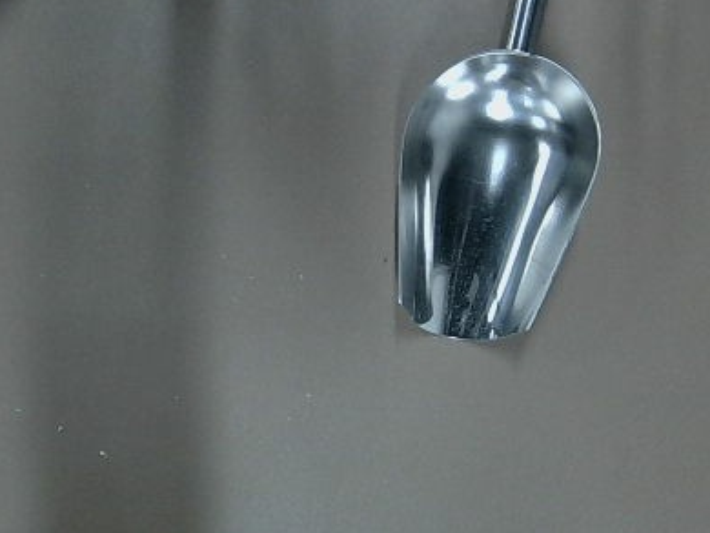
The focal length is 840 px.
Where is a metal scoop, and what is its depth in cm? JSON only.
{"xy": [503, 139], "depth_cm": 42.1}
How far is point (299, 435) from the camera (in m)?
0.45
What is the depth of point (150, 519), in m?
0.45
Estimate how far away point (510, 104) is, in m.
0.42
